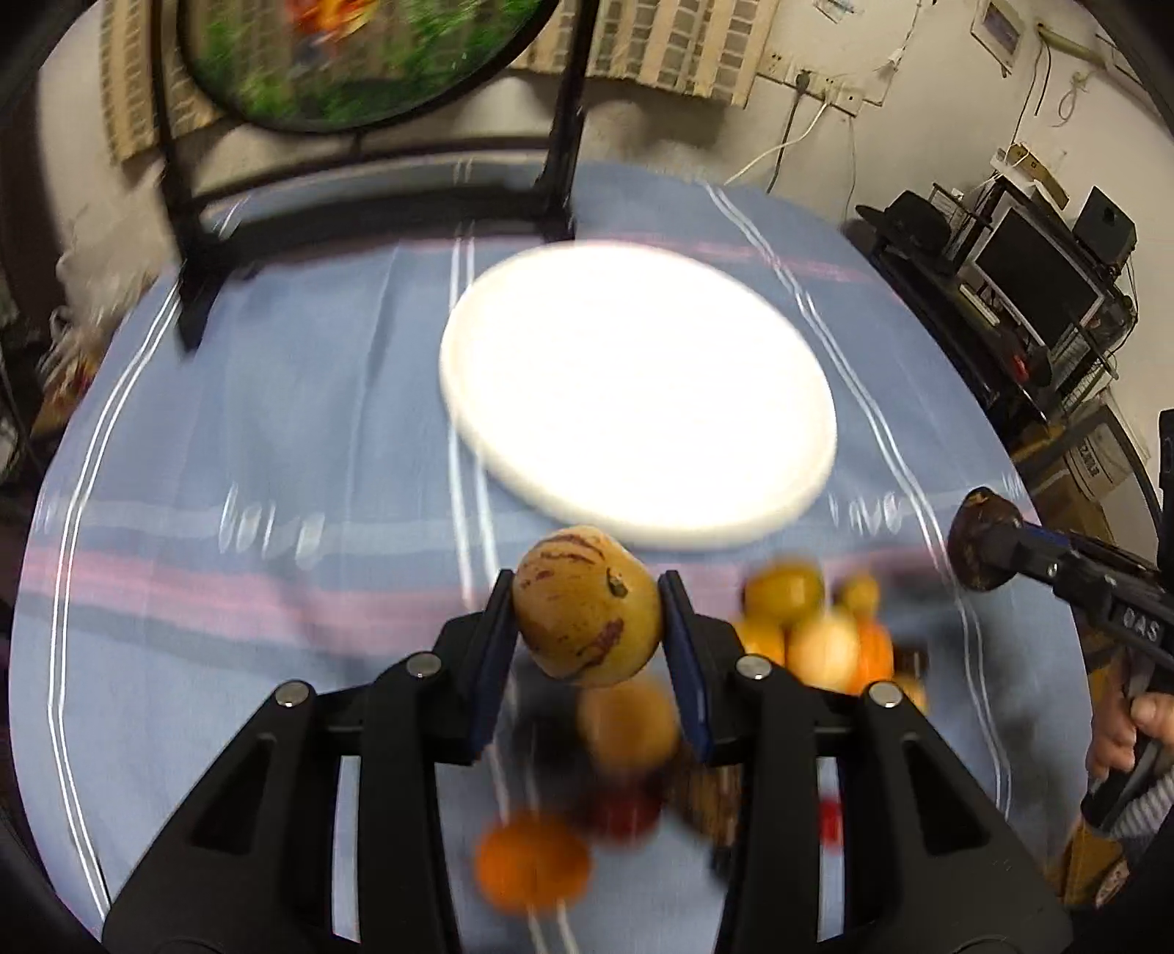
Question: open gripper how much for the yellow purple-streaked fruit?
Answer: 3.6 cm

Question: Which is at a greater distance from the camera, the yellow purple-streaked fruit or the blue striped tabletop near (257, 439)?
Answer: the blue striped tabletop

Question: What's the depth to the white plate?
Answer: 29.0 cm

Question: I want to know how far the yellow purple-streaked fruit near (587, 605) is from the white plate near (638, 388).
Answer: 21.0 cm

